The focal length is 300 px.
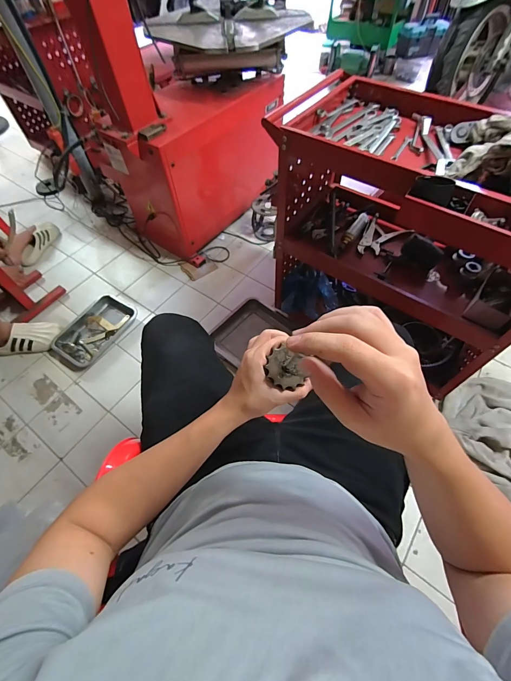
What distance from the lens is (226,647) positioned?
18.2 cm

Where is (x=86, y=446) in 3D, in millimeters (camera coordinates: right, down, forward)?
(-558, 351, 1002)

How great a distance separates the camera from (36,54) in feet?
3.752

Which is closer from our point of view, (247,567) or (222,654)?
(222,654)

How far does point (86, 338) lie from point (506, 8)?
73.58 inches

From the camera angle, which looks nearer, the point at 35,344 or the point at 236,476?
the point at 236,476

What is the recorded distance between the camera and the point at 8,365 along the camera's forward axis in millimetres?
1149

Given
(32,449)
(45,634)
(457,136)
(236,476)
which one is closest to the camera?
(45,634)

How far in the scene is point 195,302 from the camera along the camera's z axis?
1324 millimetres

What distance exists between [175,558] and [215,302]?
3.719 feet

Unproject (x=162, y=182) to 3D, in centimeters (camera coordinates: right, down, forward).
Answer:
(-38.6, -65.6, 126.3)

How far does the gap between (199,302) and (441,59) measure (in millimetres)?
1238

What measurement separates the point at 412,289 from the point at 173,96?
1228 mm

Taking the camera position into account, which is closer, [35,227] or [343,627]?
[343,627]

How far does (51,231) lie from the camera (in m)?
1.499

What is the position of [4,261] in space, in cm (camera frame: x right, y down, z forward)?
(-103.0, -32.6, 124.7)

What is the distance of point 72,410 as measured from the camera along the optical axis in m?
1.062

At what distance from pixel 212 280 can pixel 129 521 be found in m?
1.140

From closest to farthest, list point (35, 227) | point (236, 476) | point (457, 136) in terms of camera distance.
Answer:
point (236, 476)
point (457, 136)
point (35, 227)

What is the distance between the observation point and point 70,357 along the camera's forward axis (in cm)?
116.0

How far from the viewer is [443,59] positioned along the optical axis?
1.056 metres

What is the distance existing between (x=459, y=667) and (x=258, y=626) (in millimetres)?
121

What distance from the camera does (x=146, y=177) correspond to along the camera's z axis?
1.250 metres
